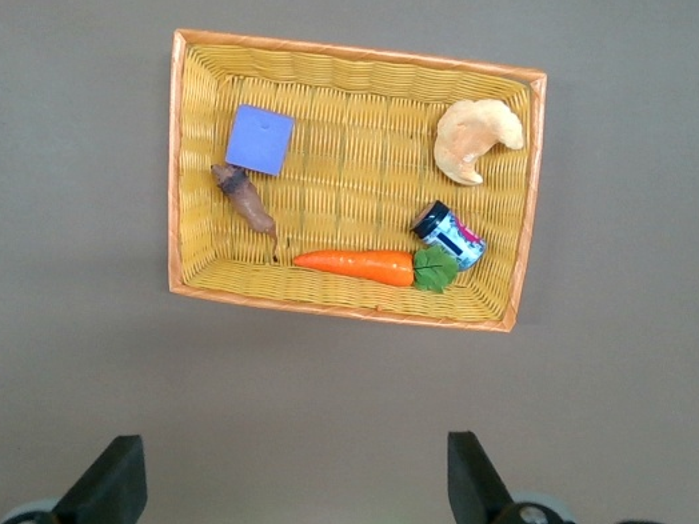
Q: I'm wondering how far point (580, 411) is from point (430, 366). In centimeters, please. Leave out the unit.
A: 20.6
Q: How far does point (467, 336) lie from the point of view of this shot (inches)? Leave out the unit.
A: 25.7
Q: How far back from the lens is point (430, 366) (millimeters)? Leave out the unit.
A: 660
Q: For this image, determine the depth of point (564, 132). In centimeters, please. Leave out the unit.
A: 61.0
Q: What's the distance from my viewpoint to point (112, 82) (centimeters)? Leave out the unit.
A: 59.1
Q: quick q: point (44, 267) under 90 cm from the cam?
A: Yes
